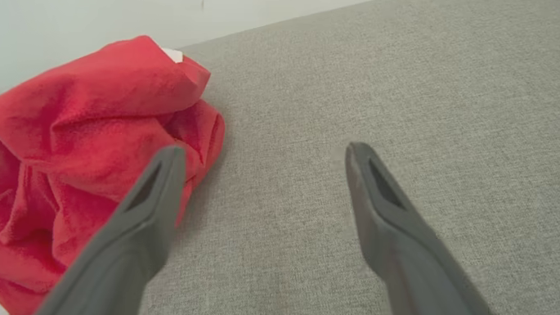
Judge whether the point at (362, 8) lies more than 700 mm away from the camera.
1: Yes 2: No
2

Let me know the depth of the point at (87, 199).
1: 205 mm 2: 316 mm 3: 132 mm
1

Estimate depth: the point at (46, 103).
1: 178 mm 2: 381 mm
1

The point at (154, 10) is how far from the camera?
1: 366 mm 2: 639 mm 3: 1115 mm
2

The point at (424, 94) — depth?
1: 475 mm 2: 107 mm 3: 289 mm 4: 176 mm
3

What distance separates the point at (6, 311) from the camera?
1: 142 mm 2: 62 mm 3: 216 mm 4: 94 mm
3

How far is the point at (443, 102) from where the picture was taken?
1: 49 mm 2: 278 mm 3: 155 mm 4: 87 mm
2

